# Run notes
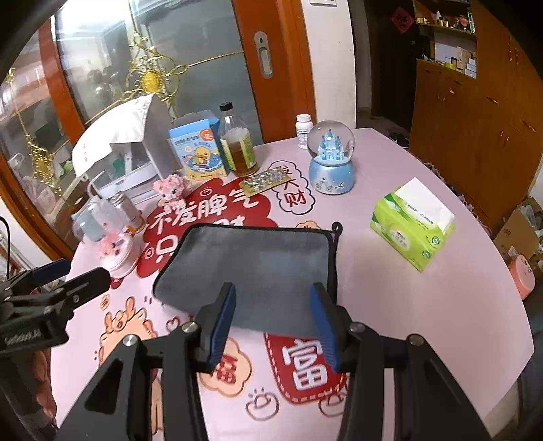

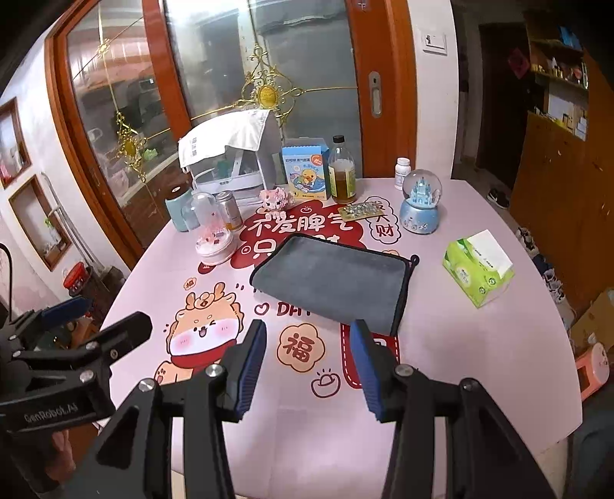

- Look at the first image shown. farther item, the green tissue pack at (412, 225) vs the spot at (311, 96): spot at (311, 96)
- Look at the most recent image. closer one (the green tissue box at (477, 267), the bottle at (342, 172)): green tissue box
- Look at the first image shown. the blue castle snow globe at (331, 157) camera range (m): 0.385
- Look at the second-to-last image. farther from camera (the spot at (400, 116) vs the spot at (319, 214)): spot at (400, 116)
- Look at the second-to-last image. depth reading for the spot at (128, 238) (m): 0.389
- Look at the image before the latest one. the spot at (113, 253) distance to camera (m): 0.358
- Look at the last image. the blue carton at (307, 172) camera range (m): 0.647
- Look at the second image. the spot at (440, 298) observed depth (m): 0.399
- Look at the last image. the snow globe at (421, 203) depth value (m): 0.495
